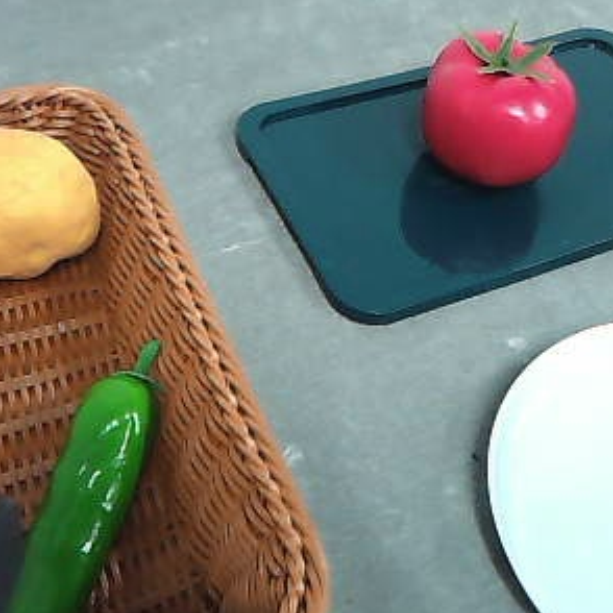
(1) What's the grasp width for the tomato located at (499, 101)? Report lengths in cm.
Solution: 7.9 cm
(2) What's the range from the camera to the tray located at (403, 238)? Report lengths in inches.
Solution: 19.4 in
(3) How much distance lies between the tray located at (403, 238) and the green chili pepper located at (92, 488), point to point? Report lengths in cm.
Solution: 21.4 cm
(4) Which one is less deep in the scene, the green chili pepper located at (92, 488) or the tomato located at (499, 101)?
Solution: The green chili pepper
